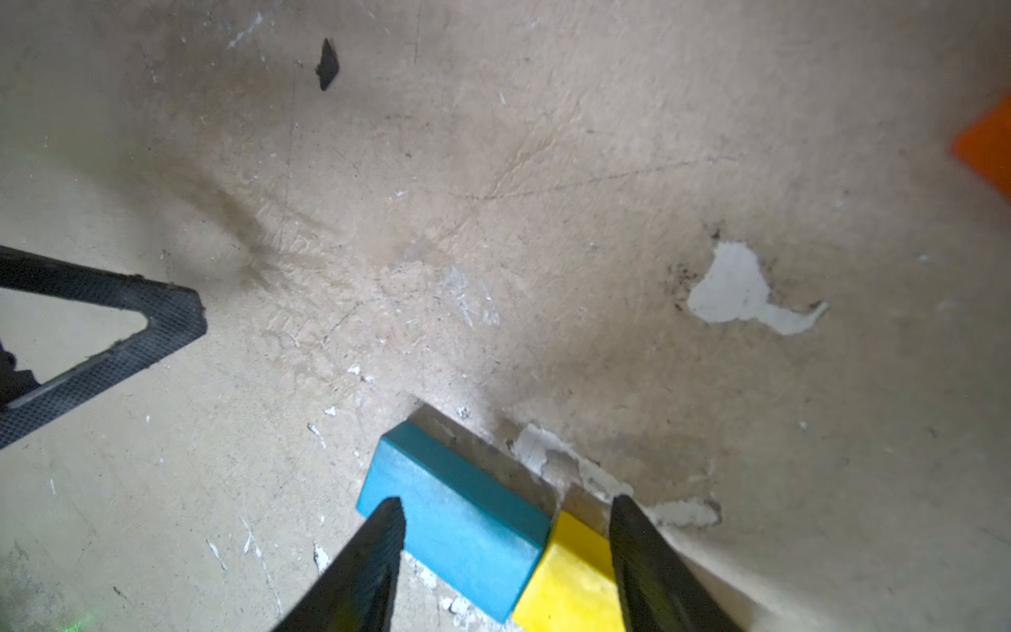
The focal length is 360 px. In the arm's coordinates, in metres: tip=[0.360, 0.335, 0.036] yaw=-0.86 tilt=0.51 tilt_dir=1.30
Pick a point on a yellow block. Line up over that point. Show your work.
Yellow block: pixel (575, 580)
Where the gripper would land: (526, 475)
Gap right in the picture ≈ 0.018 m
Gap up in the picture ≈ -0.018 m
Picture right, in the arm's axes = (cos(yaw), sin(yaw)) = (cos(-0.86), sin(-0.86)) = (0.652, -0.758)
Picture up, in the arm's axes = (-sin(yaw), cos(yaw)) = (0.758, 0.652)
Move = gap right × picture right + gap up × picture up = 0.018 × (0.652, -0.758) + (-0.018) × (0.758, 0.652) = (-0.002, -0.025) m
New position = tip + move = (0.360, 0.335) + (-0.002, -0.025) = (0.358, 0.310) m
Distance to move = √((-0.002)² + (-0.025)²) = 0.025 m
Lined up before moving (within 0.02 m)? 0.025 ≥ 0.02, so no
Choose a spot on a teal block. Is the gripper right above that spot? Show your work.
Teal block: pixel (464, 525)
Where the gripper would land: (526, 475)
Gap right in the picture ≈ -0.016 m
Gap up in the picture ≈ -0.010 m
Picture right, in the arm's axes = (cos(yaw), sin(yaw)) = (cos(-0.86), sin(-0.86)) = (0.652, -0.758)
Picture up, in the arm's axes = (-sin(yaw), cos(yaw)) = (0.758, 0.652)
Move = gap right × picture right + gap up × picture up = -0.016 × (0.652, -0.758) + (-0.010) × (0.758, 0.652) = (-0.018, 0.006) m
New position = tip + move = (0.360, 0.335) + (-0.018, 0.006) = (0.342, 0.341) m
Distance to move = √((-0.018)² + 0.006²) = 0.019 m
Lined up (within 0.02 m)? 0.019 < 0.02, so yes
